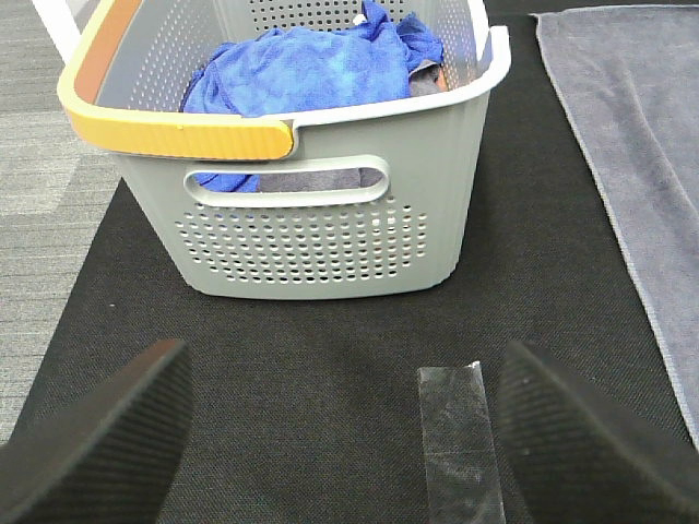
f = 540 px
real distance the spot at (675, 414) to the bright blue cloth near (307, 66): 0.391 m.
Euclidean the perforated grey plastic basket near (318, 241)–the spot at (245, 272): 0.069 m.
nearer the camera, the perforated grey plastic basket near (318, 241) or the bright blue cloth near (307, 66): The perforated grey plastic basket.
the spot at (355, 304) z-depth: 0.426 m.
